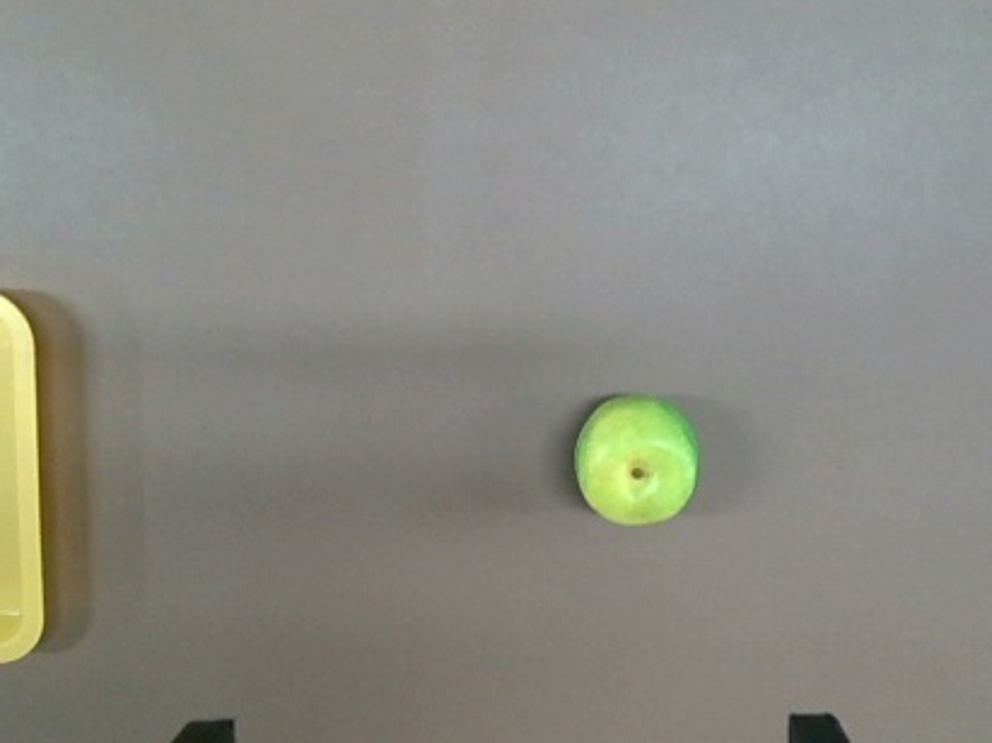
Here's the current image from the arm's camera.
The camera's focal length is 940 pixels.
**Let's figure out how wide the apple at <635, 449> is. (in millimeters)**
Width-wise, the apple at <635, 449> comes in at 76 mm.

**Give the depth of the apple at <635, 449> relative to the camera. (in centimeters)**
The camera is separated from the apple at <635, 449> by 57.1 cm.

